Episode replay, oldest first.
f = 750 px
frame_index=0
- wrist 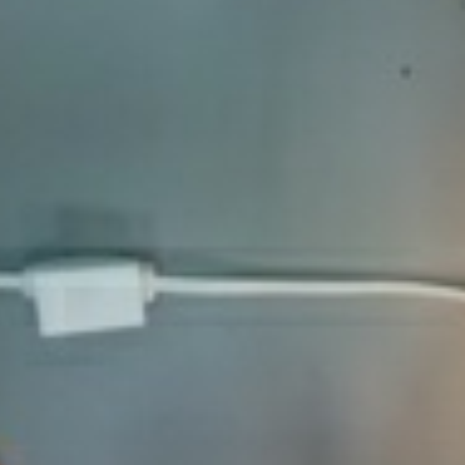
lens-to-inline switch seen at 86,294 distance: 12.7 inches.
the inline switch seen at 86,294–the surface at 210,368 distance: 3.0 inches.
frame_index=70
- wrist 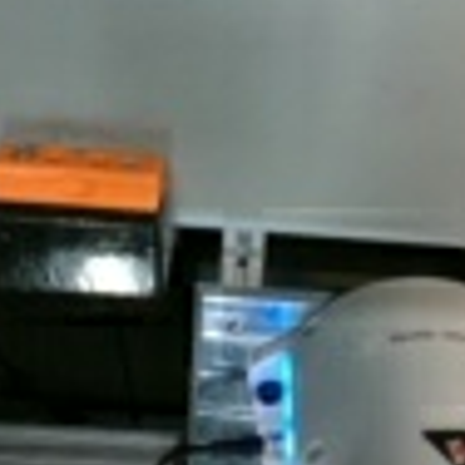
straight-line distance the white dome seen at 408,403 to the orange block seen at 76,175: 7.3 inches.
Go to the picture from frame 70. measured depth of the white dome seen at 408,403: 13.3 inches.
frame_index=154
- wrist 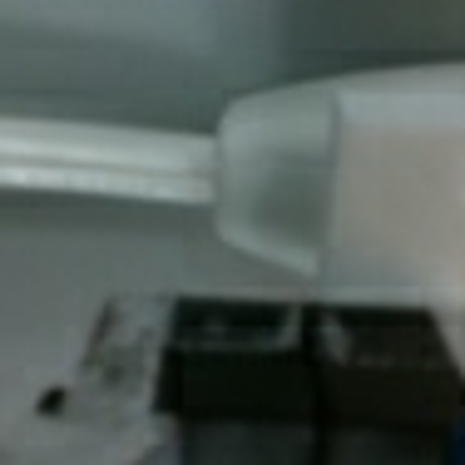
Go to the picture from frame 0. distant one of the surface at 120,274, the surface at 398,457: The surface at 398,457.
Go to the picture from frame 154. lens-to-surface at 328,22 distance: 3.0 inches.
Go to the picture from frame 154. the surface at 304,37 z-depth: 3.0 inches.
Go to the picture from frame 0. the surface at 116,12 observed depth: 12.3 inches.
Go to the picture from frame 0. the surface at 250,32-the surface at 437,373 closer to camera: The surface at 250,32.
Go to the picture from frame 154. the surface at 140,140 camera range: 2.8 inches.
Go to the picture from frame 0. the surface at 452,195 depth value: 12.9 inches.
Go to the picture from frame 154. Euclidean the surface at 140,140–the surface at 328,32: 0.9 inches.
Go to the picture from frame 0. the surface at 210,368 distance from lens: 14.3 inches.
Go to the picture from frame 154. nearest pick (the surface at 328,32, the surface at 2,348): The surface at 328,32.
